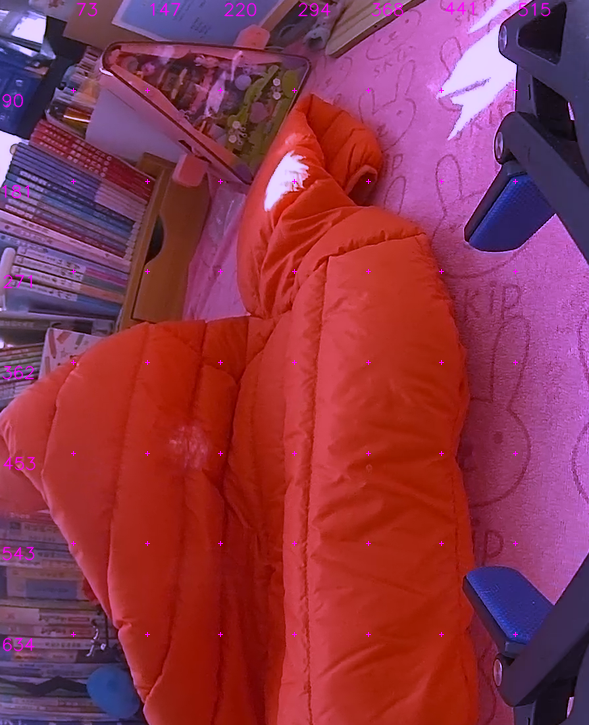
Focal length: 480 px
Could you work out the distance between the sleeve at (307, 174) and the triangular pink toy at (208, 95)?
~268 millimetres

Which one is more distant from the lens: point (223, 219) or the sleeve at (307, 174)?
point (223, 219)

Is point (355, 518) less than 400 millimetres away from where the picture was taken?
yes

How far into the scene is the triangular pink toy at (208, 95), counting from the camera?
~518 millimetres

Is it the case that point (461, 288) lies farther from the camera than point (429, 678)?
yes

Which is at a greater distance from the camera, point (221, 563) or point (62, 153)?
point (62, 153)

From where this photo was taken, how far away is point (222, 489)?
~353 millimetres

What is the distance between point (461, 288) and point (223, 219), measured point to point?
~414 millimetres

